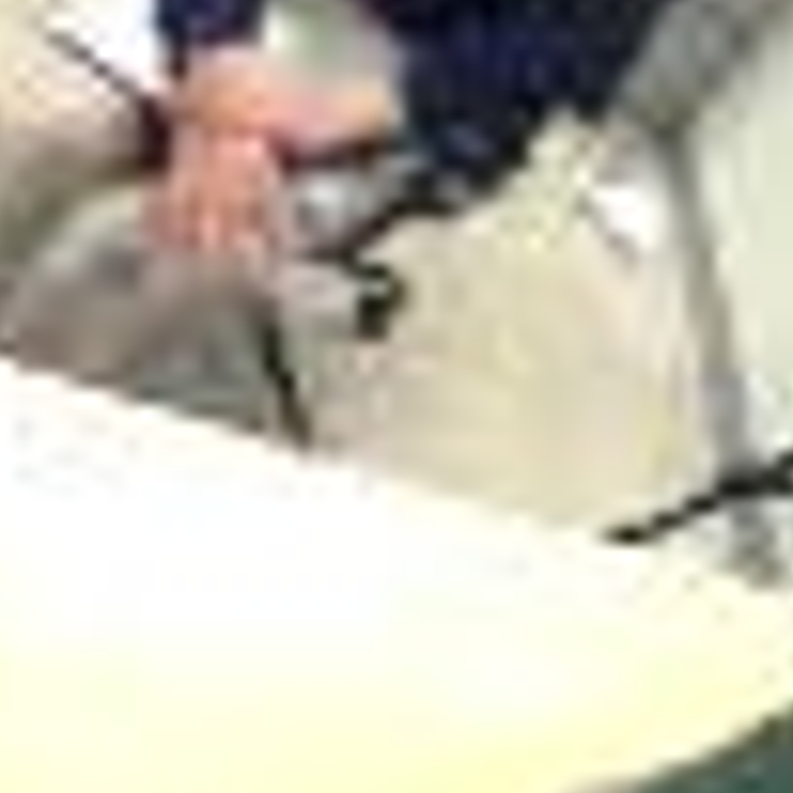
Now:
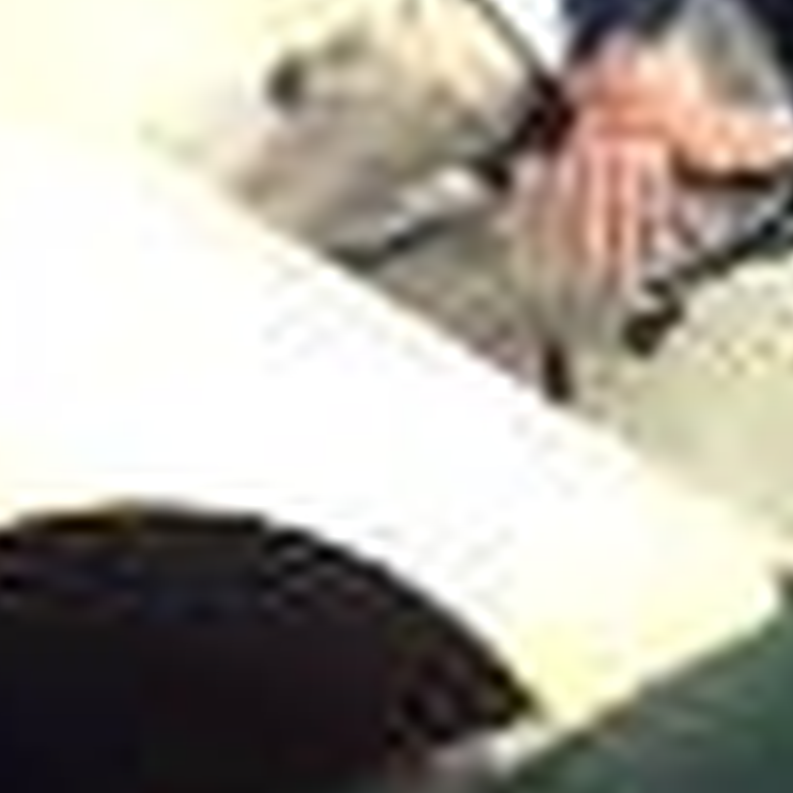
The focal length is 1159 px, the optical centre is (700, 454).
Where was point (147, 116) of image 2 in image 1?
out of view
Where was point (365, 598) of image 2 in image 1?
out of view
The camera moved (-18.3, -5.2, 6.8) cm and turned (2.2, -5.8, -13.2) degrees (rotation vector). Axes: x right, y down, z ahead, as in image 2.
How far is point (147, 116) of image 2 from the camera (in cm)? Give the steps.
In image 1: out of view, so can't triangulate
Estimated depth ~ 129.1 cm
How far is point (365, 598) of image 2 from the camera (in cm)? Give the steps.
In image 1: out of view, so can't triangulate
Estimated depth ~ 12.1 cm
